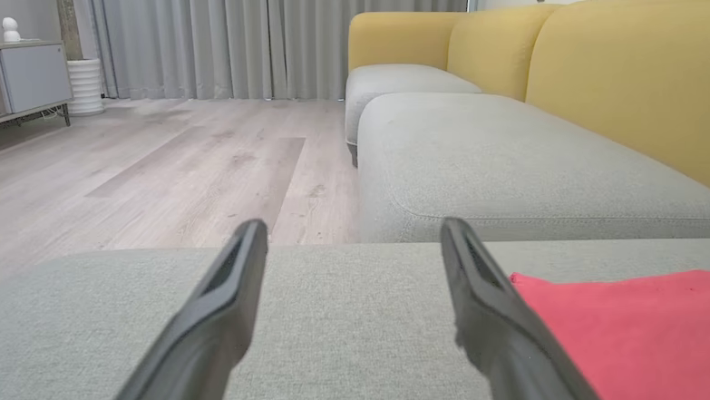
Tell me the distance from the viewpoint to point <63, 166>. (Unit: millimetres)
1878

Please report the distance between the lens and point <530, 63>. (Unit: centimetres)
156.2

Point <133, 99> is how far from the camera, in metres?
3.577

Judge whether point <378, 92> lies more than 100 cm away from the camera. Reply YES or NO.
YES.

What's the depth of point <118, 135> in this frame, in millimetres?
2383

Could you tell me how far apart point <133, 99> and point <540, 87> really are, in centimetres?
324.3

